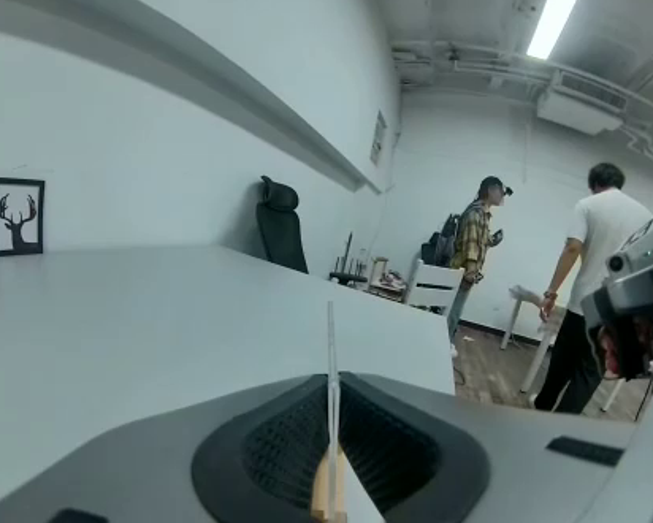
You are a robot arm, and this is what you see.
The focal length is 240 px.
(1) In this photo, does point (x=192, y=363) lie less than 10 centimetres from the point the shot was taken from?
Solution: no
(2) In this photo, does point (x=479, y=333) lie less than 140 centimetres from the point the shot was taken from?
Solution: no
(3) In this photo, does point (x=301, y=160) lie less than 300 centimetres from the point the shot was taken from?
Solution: yes
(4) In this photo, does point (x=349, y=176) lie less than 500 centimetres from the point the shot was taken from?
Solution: yes
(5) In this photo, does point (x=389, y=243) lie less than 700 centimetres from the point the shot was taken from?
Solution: yes
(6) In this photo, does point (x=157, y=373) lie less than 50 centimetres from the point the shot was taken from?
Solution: yes
